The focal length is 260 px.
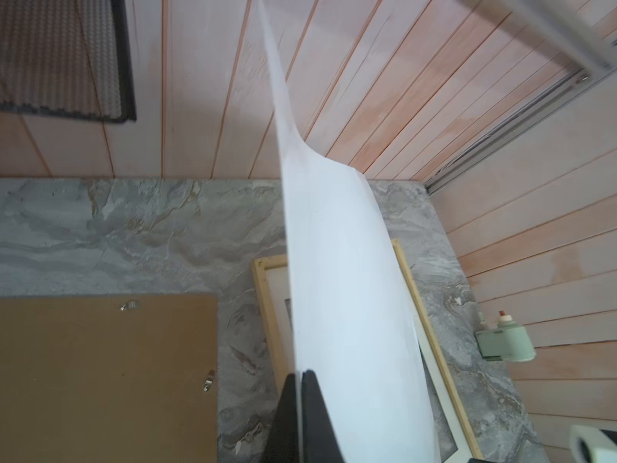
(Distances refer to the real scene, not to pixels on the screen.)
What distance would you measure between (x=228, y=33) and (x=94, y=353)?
1.193 feet

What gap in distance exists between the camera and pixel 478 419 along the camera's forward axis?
51.1cm

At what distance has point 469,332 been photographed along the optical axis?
1.959 ft

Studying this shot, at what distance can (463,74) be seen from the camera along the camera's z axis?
445 mm

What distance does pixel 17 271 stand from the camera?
0.286m

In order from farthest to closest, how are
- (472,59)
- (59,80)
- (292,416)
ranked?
(472,59) > (59,80) > (292,416)

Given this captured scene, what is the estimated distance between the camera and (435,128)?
557 mm

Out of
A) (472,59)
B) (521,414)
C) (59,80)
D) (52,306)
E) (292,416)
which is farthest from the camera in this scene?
(521,414)

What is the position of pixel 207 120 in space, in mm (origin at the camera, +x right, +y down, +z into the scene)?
(-141, -142, 359)

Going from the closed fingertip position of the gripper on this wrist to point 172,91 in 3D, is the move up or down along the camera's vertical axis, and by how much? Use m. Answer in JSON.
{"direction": "up", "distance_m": 0.209}

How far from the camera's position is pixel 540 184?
23.38 inches

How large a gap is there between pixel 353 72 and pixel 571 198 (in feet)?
1.754

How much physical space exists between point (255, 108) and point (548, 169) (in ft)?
2.077

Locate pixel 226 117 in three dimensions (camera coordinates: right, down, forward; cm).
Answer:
(-11.6, -14.8, 36.4)

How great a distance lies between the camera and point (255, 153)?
1.463 ft

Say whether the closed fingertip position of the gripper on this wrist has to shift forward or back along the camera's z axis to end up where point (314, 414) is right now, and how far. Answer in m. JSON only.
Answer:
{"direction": "back", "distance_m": 0.021}

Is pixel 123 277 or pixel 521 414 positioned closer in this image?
pixel 123 277

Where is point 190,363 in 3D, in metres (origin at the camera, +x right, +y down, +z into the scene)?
(-0.152, 0.158, 0.325)

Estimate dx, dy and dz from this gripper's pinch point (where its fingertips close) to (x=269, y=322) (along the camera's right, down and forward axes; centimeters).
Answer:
(-5.4, 7.2, 28.4)

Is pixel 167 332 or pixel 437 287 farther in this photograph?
pixel 437 287

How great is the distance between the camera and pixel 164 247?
1.207ft

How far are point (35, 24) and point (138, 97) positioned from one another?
3.54 inches

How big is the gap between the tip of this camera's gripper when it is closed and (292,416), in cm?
2.2

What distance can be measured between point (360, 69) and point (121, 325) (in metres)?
0.444

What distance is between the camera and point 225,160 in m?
0.433

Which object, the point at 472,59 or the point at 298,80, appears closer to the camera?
the point at 298,80

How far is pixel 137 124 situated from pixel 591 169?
798 millimetres
